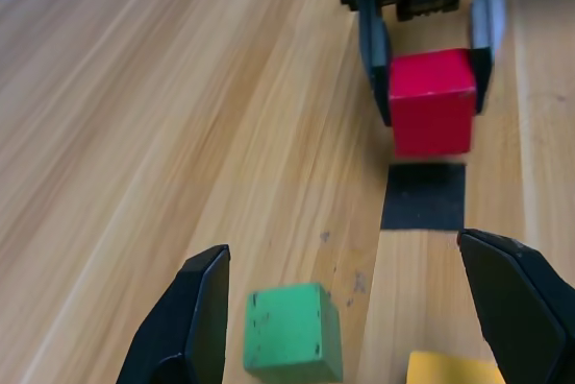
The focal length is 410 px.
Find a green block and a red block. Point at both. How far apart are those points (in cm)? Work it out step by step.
Green block: at (293, 331), depth ≈ 19.2 cm
Red block: at (432, 86), depth ≈ 20.2 cm
Gap in the image plane ≈ 13.7 cm
Depth gap = 20.2 − 19.2 = 1.0 cm
Total distance = √(gap in the image plane² + depth gap²) = √(13.7² + 1.0²) = 13.7 cm
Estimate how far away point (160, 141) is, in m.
0.372
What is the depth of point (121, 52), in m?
0.480
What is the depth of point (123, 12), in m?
0.543
